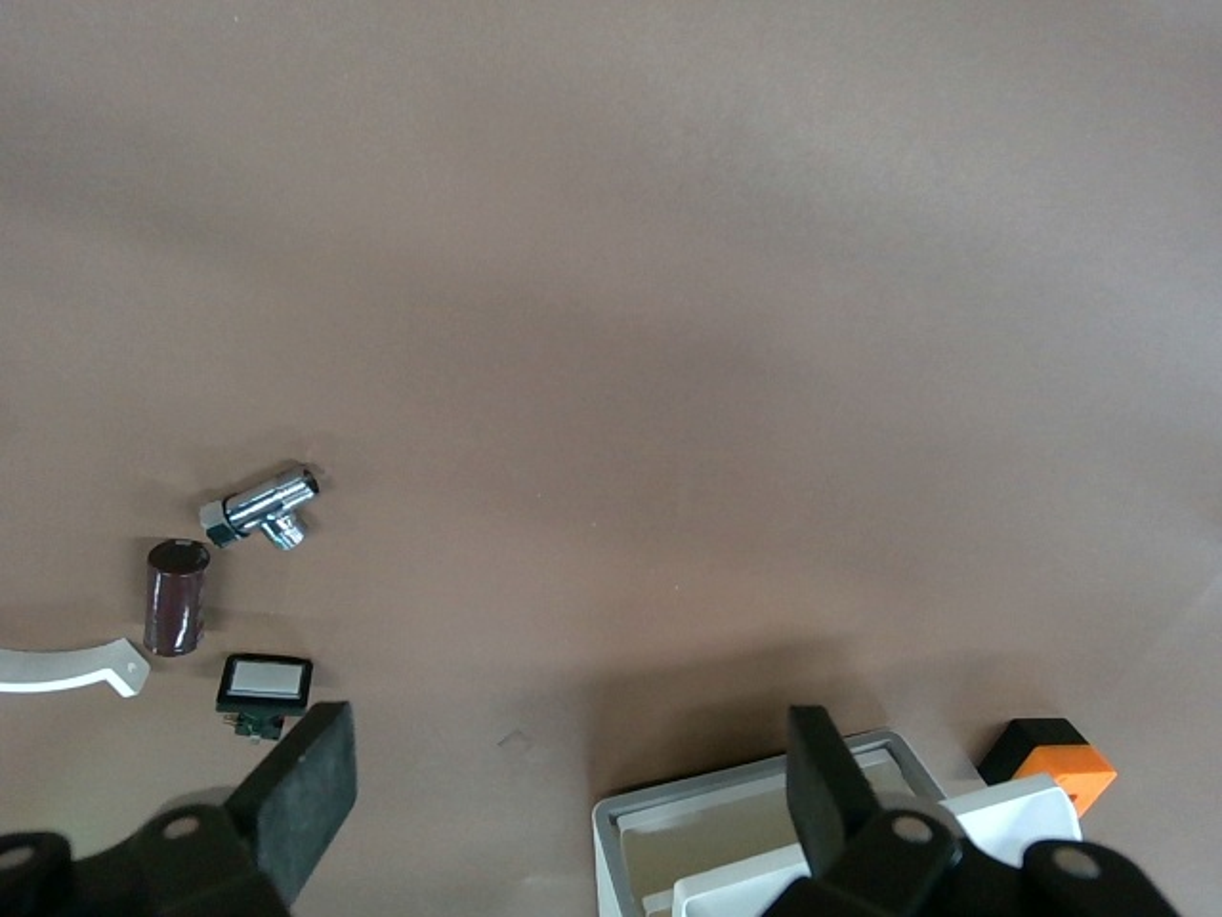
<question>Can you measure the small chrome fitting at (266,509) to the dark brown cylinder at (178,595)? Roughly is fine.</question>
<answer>Roughly 7cm.</answer>
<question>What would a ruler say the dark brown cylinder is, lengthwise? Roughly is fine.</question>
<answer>Roughly 7cm.</answer>
